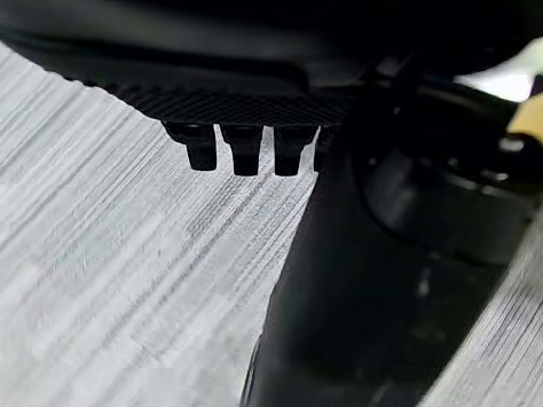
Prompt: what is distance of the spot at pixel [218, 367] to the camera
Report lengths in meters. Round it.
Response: 0.57 m

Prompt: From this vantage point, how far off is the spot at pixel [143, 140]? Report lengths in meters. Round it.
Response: 0.74 m

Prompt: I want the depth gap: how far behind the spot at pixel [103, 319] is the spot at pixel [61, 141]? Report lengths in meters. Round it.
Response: 0.14 m

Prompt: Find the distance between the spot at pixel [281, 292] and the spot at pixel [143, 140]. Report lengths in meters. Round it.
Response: 0.73 m

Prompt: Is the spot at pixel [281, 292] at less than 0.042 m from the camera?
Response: no

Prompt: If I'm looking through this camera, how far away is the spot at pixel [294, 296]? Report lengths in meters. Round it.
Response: 0.07 m

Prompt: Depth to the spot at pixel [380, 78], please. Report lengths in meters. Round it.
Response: 0.06 m

